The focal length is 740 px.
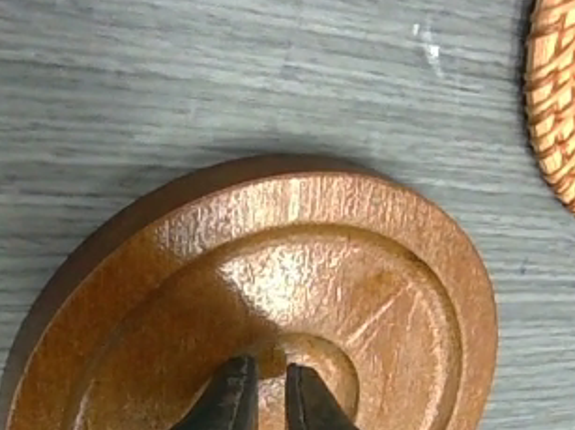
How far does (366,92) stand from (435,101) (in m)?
0.016

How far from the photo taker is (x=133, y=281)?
0.400 feet

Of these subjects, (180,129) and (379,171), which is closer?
(180,129)

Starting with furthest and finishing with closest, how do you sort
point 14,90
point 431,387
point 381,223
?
point 431,387, point 381,223, point 14,90

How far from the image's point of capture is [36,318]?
124 millimetres

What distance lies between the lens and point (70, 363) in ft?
0.400

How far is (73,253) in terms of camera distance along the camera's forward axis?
0.419 feet

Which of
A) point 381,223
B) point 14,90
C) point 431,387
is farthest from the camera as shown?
point 431,387

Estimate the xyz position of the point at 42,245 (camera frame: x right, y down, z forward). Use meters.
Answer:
(-0.042, 0.005, 0.126)

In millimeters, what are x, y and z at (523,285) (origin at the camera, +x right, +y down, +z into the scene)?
(58, 17, 181)

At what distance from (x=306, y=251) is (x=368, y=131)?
0.028 metres

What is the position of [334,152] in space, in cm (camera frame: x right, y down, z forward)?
(0.9, -1.2, 14.4)

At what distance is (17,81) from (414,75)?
0.073m

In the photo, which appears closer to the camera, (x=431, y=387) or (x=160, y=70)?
(x=160, y=70)

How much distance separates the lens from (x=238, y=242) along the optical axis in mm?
129

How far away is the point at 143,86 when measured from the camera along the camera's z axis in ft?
0.407

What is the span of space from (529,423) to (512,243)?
61 millimetres

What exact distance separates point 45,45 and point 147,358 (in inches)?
2.14

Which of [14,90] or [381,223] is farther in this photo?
[381,223]

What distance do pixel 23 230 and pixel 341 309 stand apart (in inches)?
2.43

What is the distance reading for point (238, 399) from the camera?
0.383 ft

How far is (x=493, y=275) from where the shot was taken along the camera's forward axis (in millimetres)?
175

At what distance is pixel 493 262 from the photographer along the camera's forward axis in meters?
0.173
